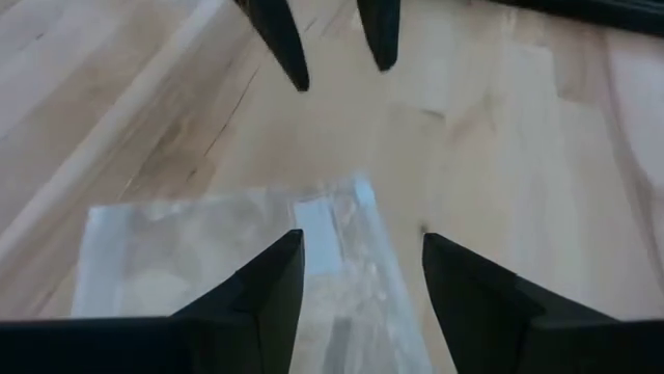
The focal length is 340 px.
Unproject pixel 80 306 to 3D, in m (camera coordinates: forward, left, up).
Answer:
(0.156, 0.119, -0.056)

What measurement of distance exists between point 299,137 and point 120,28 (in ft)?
0.58

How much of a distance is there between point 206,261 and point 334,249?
2.62 inches

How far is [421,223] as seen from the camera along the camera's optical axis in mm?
195

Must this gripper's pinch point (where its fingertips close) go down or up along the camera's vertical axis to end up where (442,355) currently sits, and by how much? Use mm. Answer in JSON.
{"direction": "down", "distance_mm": 61}

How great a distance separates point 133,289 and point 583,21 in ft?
1.41

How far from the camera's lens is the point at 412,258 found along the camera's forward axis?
0.18 m

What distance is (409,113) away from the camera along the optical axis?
0.788ft

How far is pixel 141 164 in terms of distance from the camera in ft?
0.65

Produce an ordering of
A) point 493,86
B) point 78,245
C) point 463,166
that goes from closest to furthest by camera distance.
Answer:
point 78,245
point 463,166
point 493,86

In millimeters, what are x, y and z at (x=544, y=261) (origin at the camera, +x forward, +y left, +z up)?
(189, -119, -41)

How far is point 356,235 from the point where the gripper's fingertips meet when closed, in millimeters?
79

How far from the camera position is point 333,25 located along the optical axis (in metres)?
0.29

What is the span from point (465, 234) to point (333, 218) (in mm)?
77

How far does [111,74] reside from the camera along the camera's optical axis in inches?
9.27

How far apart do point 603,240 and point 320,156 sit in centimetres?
17.8

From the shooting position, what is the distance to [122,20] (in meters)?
0.27

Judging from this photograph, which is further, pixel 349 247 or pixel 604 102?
pixel 604 102

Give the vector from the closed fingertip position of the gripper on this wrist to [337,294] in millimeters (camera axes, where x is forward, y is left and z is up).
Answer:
(61, 9, -35)

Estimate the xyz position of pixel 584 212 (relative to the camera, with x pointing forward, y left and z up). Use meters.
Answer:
(0.209, -0.157, -0.015)

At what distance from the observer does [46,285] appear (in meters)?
0.16

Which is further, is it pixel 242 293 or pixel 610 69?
pixel 610 69

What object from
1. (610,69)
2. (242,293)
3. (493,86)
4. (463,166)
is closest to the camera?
(242,293)

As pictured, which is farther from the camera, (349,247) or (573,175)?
(573,175)

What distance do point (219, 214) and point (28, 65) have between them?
0.608ft

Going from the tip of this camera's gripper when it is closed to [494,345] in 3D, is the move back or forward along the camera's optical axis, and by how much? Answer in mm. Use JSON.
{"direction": "back", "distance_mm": 41}

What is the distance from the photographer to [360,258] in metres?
0.18
